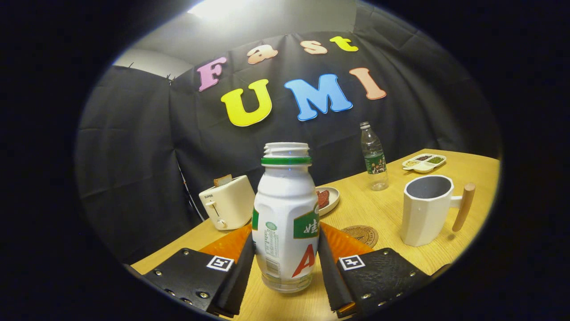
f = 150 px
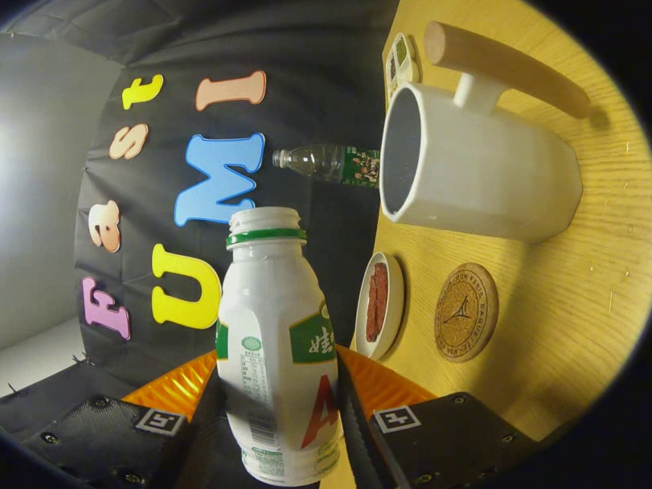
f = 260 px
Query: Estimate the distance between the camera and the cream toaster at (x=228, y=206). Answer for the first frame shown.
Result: 14.5 inches
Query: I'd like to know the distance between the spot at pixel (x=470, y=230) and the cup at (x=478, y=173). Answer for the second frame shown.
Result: 1.4 inches
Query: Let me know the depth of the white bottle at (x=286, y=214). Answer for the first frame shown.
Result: 3.7 inches
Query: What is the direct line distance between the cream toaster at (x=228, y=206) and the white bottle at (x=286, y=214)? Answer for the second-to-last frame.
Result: 13.3 inches
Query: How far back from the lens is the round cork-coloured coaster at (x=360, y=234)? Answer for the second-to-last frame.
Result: 8.6 inches
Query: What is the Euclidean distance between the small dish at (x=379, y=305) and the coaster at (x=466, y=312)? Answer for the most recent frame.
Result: 8.7 inches
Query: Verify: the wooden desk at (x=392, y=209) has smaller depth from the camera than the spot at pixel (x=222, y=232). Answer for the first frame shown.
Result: yes
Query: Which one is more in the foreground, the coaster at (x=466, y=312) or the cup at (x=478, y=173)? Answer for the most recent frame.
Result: the cup
